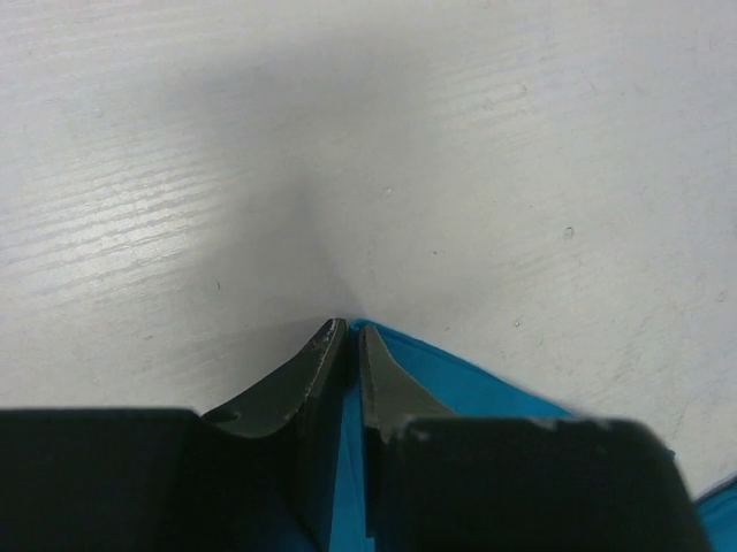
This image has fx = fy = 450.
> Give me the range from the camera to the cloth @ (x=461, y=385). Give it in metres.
Approximately 0.167 m.
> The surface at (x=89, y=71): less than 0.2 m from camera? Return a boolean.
True
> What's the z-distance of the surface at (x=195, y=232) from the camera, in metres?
Approximately 0.135 m.
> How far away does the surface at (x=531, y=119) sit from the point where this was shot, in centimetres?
Approximately 15.3 cm.
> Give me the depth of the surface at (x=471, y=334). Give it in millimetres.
Approximately 166 mm.
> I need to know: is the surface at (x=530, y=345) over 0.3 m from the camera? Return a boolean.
False
